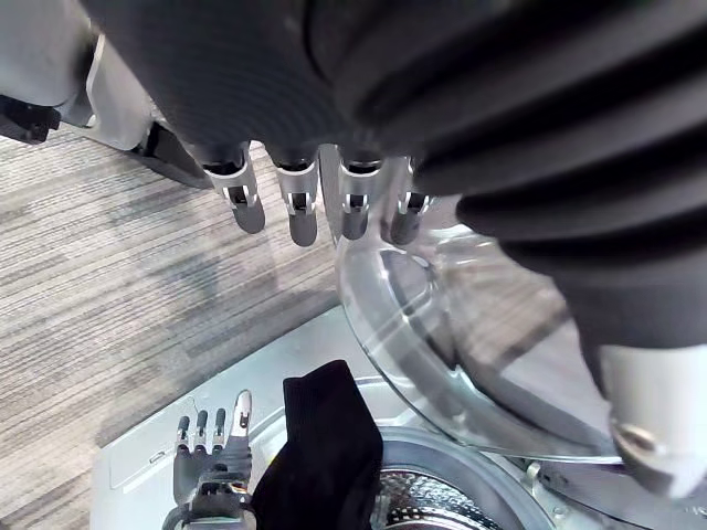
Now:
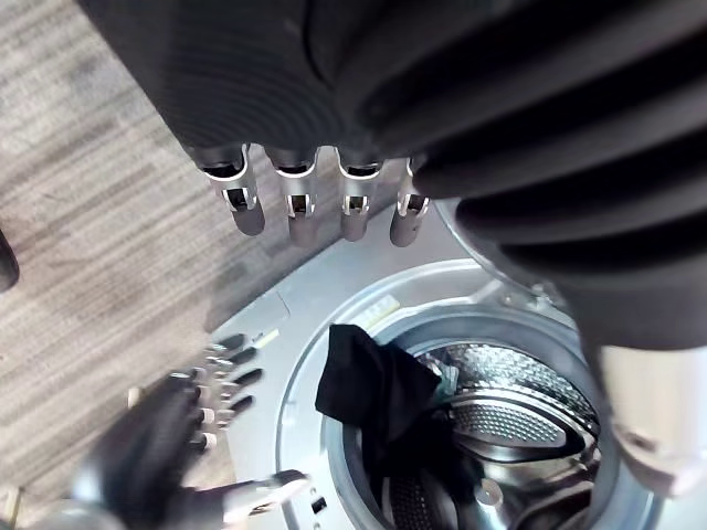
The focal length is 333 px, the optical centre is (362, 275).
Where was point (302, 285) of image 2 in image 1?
[220, 392]
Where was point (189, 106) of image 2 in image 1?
on the gripper
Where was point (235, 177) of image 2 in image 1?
on the gripper
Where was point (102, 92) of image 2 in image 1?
[21, 181]
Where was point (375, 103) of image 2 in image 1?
on the gripper
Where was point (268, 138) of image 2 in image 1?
on the gripper
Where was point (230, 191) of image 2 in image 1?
on the gripper
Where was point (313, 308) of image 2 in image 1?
[226, 423]
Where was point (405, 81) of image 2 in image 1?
on the gripper
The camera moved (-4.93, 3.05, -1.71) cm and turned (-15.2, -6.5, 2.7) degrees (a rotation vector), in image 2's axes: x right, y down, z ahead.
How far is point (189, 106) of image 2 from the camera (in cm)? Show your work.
Same point in image 1: it moves with the camera, so can't triangulate
Depth ≈ 7.9 cm
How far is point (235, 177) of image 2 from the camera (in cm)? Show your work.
Same point in image 1: it moves with the camera, so can't triangulate
Depth ≈ 12.1 cm
